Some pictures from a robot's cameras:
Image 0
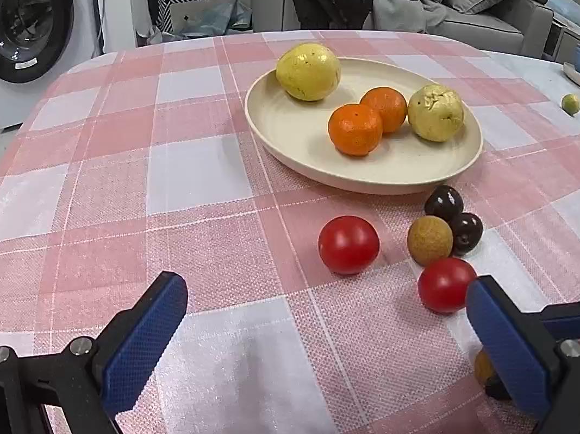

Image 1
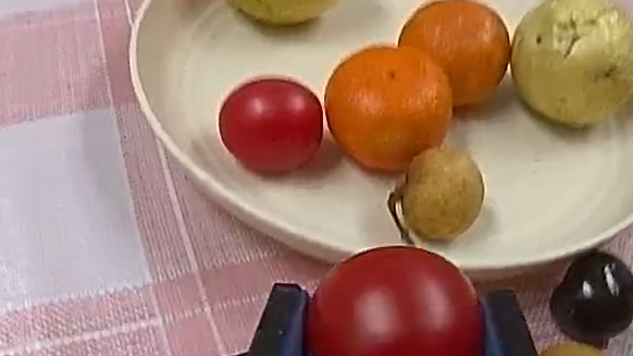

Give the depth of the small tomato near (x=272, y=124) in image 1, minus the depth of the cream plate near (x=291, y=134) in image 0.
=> -0.074 m
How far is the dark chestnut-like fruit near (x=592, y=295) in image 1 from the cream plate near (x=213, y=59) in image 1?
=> 0.154 m
